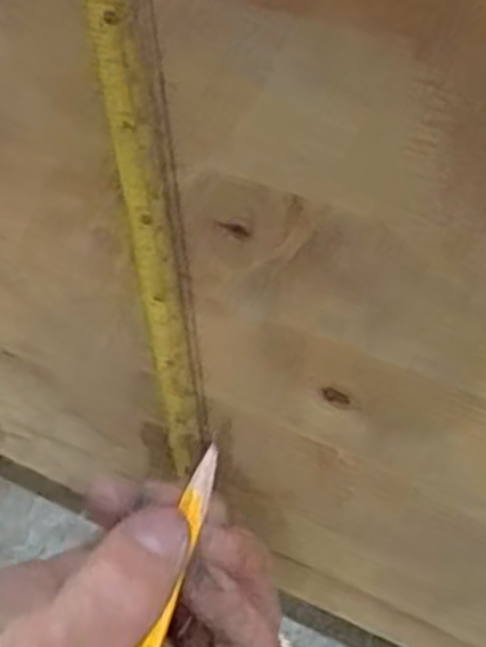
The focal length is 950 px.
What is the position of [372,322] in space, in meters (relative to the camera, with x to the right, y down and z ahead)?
(0.030, 0.000, 0.218)

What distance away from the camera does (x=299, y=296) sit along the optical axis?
0.226 m

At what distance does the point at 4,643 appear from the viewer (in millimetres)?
217

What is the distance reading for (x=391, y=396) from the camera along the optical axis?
0.230 m

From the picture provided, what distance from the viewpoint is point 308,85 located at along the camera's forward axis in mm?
187

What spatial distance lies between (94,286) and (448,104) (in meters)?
0.126

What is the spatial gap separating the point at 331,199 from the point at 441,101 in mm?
36

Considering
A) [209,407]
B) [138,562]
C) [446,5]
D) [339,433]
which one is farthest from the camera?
[209,407]

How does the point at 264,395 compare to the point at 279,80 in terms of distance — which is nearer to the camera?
the point at 279,80

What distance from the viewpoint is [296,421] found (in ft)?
0.844

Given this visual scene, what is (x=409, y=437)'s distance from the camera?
0.236 meters

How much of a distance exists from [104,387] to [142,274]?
0.062 metres

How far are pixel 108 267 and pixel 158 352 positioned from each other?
28mm

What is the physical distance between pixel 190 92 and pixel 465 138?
0.198 feet

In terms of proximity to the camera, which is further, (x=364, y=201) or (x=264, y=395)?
(x=264, y=395)

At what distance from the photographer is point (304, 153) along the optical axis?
0.651ft

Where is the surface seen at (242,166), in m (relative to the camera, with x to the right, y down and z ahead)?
(0.000, -0.034, 0.210)

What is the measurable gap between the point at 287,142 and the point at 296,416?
84 mm

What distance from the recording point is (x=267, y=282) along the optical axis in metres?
0.229

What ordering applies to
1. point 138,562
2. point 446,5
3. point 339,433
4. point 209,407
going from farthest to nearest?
point 209,407
point 339,433
point 138,562
point 446,5

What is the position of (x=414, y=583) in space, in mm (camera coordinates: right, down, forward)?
(52, 78, 279)

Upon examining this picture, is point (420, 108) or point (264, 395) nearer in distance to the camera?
point (420, 108)

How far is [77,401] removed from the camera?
12.42 inches
